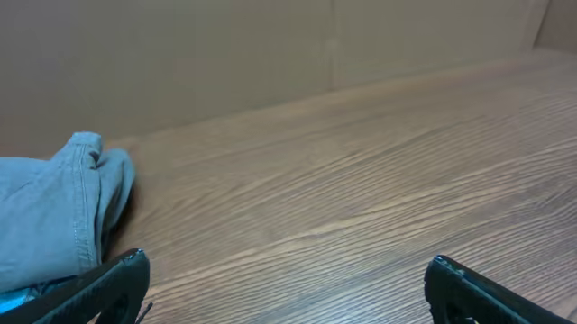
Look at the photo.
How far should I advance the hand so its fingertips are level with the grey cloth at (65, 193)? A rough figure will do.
16 centimetres
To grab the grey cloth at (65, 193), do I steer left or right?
Left
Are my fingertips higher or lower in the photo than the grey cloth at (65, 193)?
Lower
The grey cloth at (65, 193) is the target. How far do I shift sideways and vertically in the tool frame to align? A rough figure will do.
Left: 21 centimetres; down: 7 centimetres
